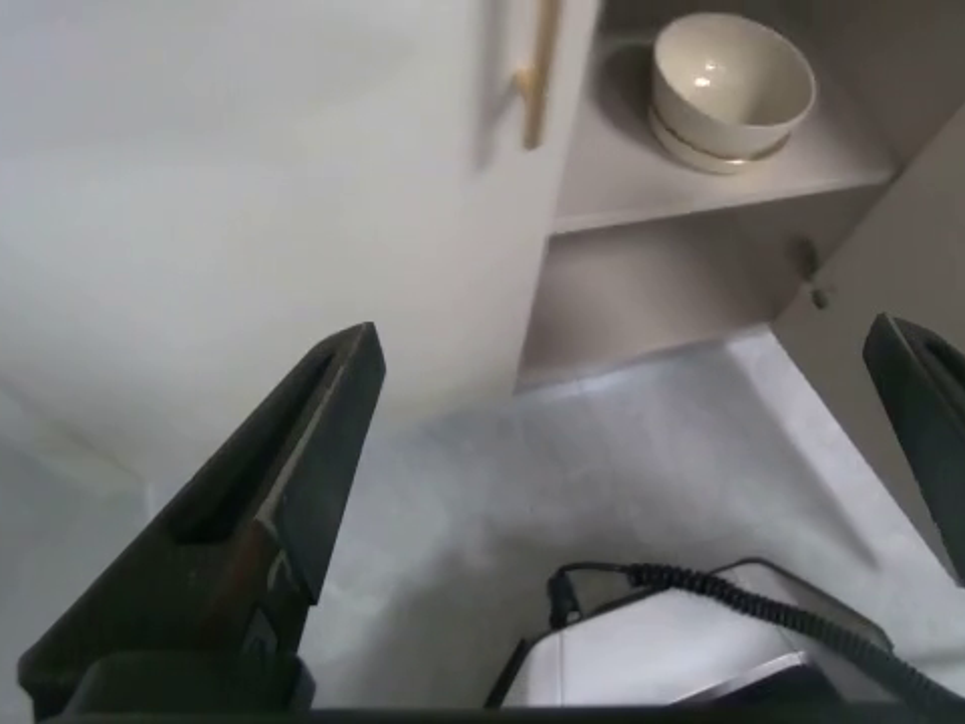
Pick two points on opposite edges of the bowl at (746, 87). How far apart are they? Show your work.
True span ≈ 15.2 cm
Edges: (654, 84), (817, 90)
Apparent span = √((817 − 654)² + (90 − 84)²) = 163 px
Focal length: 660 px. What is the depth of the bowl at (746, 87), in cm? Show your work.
Depth = focal length × true span ÷ apparent span = 660 × 15.2 ÷ 163 = 61.5 cm
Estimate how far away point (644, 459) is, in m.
0.919
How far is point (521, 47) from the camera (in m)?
0.354
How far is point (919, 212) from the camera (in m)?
0.674
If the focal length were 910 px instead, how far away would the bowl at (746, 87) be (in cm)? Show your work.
Depth = focal length × true span ÷ apparent span = 910 × 15.2 ÷ 163 = 84.9 cm
